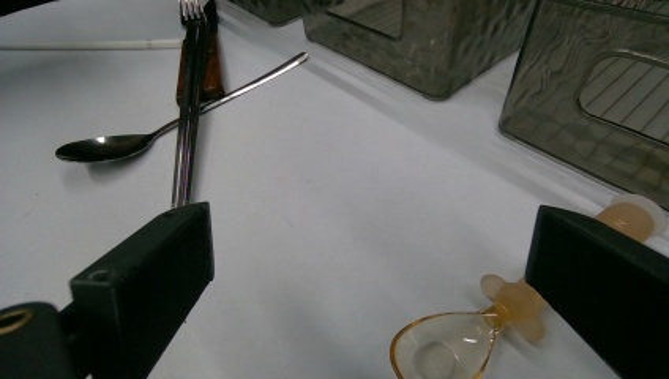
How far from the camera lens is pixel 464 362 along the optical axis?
4.83 inches

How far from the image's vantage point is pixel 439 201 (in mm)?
173

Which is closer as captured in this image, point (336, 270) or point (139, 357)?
point (139, 357)

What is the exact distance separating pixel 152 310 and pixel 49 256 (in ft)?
0.509

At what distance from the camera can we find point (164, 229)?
0.073 m

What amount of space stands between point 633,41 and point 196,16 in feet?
1.073

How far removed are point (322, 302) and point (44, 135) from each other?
243 mm

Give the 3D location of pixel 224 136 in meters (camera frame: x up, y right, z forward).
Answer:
(0.035, -0.071, 0.224)

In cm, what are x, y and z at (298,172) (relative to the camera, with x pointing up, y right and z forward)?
(0.9, -2.0, 19.5)

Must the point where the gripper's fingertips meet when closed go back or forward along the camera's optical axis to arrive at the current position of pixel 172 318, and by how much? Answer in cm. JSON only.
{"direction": "back", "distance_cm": 4.2}

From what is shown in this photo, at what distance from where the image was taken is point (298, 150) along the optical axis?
0.208 metres

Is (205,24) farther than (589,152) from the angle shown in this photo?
Yes

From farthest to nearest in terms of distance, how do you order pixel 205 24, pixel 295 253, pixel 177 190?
pixel 205 24, pixel 177 190, pixel 295 253

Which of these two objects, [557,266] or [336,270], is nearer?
[557,266]

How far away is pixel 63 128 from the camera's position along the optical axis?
0.248m

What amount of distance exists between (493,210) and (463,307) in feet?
0.176

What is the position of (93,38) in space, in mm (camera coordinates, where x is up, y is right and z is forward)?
(156, -249, 353)

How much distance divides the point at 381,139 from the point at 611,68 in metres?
0.150

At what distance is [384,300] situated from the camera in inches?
5.59

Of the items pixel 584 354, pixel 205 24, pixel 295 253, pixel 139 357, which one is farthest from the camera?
pixel 205 24

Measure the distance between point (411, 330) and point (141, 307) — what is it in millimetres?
100

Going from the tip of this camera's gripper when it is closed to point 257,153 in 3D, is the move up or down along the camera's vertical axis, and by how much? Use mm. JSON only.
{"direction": "up", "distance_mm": 28}

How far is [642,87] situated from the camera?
200 mm

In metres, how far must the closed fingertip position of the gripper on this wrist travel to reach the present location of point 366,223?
0.057

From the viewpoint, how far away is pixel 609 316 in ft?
0.212

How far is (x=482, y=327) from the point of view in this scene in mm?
127

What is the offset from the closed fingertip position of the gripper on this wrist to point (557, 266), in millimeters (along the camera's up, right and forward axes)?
(-10, 41, -37)
